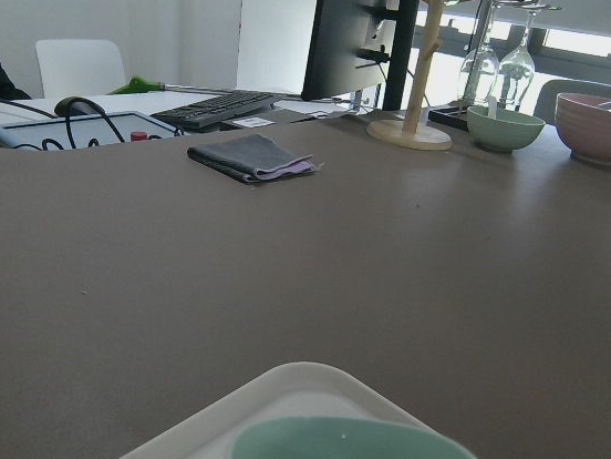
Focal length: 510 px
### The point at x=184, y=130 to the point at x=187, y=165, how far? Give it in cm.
Roughly 54.1cm.

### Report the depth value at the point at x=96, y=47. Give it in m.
Roughly 2.011m.

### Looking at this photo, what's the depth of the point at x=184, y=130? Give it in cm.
Roughly 113.9cm.

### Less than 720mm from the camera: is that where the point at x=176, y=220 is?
Yes.

